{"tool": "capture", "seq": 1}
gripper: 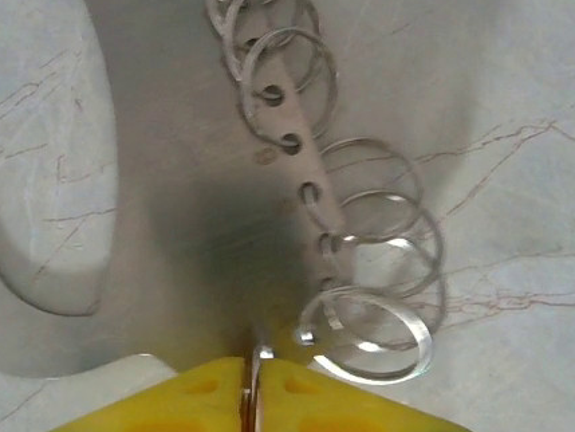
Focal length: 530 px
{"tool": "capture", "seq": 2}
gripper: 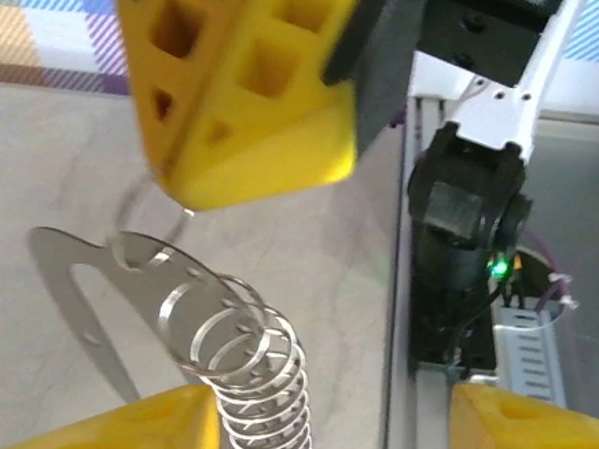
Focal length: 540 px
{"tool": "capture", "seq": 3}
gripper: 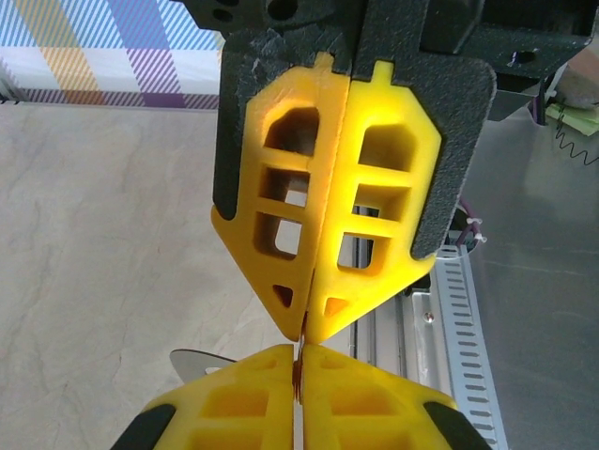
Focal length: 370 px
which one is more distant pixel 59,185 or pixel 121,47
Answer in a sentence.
Between pixel 59,185 and pixel 121,47, the greater distance from the camera belongs to pixel 121,47.
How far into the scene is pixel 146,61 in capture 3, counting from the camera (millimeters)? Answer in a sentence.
In camera coordinates, pixel 146,61 in capture 3 has a depth of 692mm.
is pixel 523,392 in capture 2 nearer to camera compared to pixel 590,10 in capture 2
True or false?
True
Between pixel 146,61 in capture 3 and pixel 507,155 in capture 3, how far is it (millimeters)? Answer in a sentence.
The vector from pixel 507,155 in capture 3 to pixel 146,61 in capture 3 has a length of 655mm.
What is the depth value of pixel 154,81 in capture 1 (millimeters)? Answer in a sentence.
Looking through the camera, pixel 154,81 in capture 1 is about 102mm away.
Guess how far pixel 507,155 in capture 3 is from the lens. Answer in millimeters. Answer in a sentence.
In camera coordinates, pixel 507,155 in capture 3 has a depth of 568mm.
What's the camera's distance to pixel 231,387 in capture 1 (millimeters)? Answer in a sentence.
The camera's distance to pixel 231,387 in capture 1 comes out to 79mm.
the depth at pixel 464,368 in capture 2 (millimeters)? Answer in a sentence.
Looking through the camera, pixel 464,368 in capture 2 is about 412mm away.
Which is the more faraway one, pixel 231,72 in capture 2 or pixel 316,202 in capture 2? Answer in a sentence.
Out of pixel 231,72 in capture 2 and pixel 316,202 in capture 2, the one further from the camera is pixel 316,202 in capture 2.
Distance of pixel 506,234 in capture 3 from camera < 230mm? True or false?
False
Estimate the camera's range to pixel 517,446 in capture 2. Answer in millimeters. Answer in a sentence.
By my estimate, pixel 517,446 in capture 2 is 68mm from the camera.
